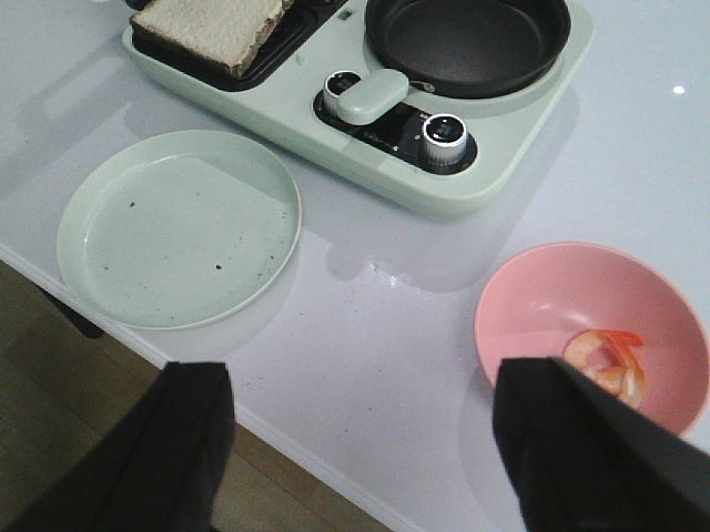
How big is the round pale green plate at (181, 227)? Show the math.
Actual size ≈ 18.3 cm
Opposite edges: (59, 229), (298, 229)
Size in pixels = 298 - 59 = 239 px
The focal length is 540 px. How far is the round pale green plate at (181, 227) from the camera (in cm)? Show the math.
Depth = focal length * actual size / size in pixels = 540 * 18.3 / 239 = 41.3 cm
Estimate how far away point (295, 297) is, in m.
0.406
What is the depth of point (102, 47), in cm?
56.4
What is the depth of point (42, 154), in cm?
49.1
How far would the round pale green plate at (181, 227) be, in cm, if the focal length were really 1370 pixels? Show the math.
Depth = focal length * actual size / size in pixels = 1370 * 18.3 / 239 = 104.9 cm
